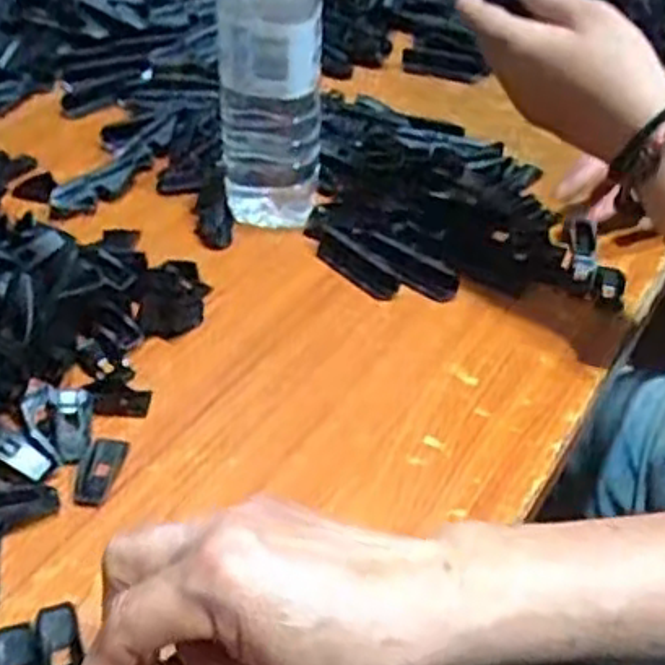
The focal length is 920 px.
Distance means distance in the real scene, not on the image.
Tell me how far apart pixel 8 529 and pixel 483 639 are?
252 millimetres

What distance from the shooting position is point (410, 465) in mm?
489

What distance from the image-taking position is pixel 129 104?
2.548ft

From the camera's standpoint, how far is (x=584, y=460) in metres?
0.713

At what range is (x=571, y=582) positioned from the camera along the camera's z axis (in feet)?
1.030

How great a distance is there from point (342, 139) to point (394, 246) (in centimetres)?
14.7

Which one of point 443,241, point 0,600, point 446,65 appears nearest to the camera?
point 0,600

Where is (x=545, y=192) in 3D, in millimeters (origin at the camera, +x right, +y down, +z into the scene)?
(162, -106, 693)

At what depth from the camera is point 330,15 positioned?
2.899 feet

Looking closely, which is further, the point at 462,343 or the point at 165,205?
the point at 165,205

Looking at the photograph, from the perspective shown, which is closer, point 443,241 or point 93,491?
point 93,491

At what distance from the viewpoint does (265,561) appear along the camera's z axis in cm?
30.6

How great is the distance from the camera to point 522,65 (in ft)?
1.646

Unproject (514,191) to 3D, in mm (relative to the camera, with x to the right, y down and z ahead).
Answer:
(136, -105, 680)

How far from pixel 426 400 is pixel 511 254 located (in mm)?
162

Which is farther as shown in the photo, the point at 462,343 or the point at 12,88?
the point at 12,88

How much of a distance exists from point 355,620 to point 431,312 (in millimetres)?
309

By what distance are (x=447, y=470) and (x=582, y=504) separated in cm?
26.4

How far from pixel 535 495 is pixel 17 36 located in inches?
23.78

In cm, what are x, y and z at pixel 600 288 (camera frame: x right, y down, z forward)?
(17.8, -2.9, 60.2)

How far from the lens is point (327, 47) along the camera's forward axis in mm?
862

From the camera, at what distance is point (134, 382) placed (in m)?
0.528

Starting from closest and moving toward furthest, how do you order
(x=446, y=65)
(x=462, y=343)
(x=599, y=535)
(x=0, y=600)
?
(x=599, y=535) → (x=0, y=600) → (x=462, y=343) → (x=446, y=65)
